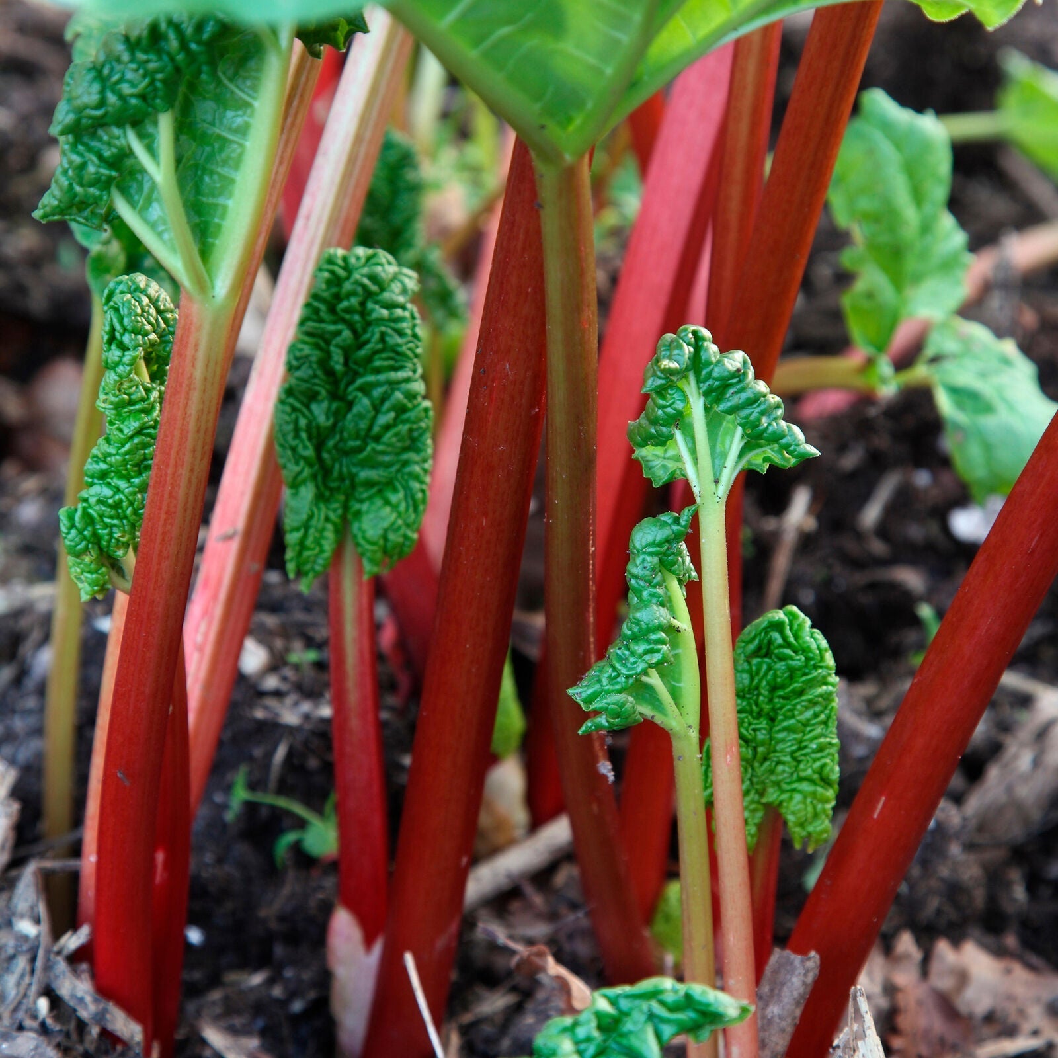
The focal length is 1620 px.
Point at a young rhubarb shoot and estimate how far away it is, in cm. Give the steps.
Location: (123, 436)
Endpoints: (91, 598), (145, 278)
Apparent size = √((145 - 91)² + (598 - 278)²) = 325 px
Actual size ≈ 7.6 cm
Distance from the camera = focal length · actual size / apparent size = 1620 · 7.6 / 325 = 37.9 cm
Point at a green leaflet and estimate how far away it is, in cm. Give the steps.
Location: (354, 415)
Endpoints: (361, 246), (364, 570)
Apparent size = √((364 - 361)² + (570 - 246)²) = 324 px
Actual size ≈ 8.3 cm
Distance from the camera = focal length · actual size / apparent size = 1620 · 8.3 / 324 = 41.5 cm
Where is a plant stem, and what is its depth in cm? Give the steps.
Location: (581, 555)
Endpoints: (555, 168), (619, 981)
Apparent size = √((619 - 555)² + (981 - 168)²) = 816 px
Actual size ≈ 18.7 cm
Distance from the camera = focal length · actual size / apparent size = 1620 · 18.7 / 816 = 37.1 cm
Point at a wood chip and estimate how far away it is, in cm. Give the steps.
Location: (518, 862)
Endpoints: (463, 898), (570, 828)
Apparent size = √((570 - 463)² + (898 - 828)²) = 128 px
Actual size ≈ 4.0 cm
Distance from the camera = focal length · actual size / apparent size = 1620 · 4.0 / 128 = 50.6 cm
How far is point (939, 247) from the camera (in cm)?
55.7
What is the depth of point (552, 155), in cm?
32.5
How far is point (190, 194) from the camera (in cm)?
36.2
